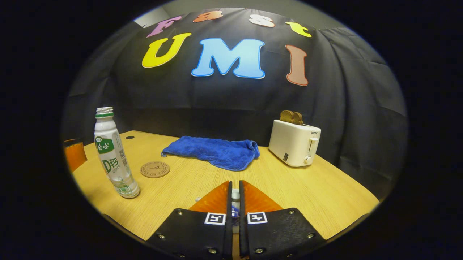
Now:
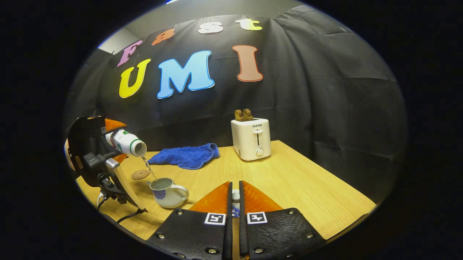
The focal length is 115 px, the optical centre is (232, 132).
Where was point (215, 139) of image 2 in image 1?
[248, 135]
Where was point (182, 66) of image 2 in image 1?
[230, 48]
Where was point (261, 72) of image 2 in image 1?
[307, 78]
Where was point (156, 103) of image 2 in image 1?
[187, 80]
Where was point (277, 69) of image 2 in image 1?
[321, 79]
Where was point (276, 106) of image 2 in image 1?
[313, 115]
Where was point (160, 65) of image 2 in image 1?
[202, 42]
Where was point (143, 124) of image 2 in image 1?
[164, 102]
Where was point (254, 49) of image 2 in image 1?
[304, 54]
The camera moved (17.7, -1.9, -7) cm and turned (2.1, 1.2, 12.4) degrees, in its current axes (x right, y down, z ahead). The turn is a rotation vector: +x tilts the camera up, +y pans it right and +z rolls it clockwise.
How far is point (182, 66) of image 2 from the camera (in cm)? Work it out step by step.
In image 1: (230, 48)
Lens distortion: too large to triangulate
Estimated depth ≈ 55.0 cm
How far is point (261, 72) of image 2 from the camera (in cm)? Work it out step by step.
In image 1: (307, 78)
Lens distortion: too large to triangulate
Estimated depth ≈ 60.6 cm
